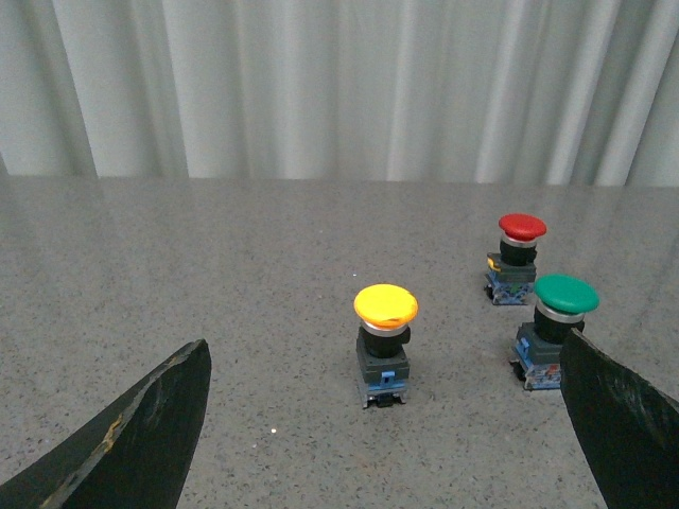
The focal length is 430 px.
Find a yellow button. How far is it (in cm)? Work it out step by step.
Location: (387, 306)
Edge pixels: (354, 306), (417, 306)
Size in the image = 417 − 354 = 63 px
Real size ≈ 3.7 cm
Distance = focal length × real size / size in the image = 430 × 3.7 / 63 = 25.3 cm
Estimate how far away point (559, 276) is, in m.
0.278
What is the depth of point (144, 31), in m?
0.599
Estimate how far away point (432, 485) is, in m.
0.230
